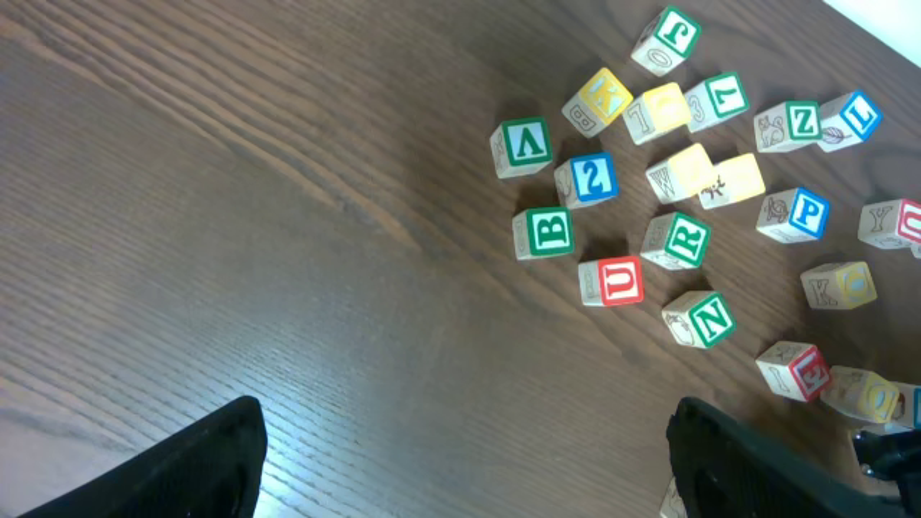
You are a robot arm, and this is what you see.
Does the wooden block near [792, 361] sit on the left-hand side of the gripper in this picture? no
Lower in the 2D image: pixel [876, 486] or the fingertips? pixel [876, 486]
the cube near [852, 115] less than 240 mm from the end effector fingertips no
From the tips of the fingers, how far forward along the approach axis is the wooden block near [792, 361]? 191 mm
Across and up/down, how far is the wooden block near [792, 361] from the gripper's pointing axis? 231 mm right, 136 mm down
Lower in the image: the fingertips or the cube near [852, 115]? the fingertips
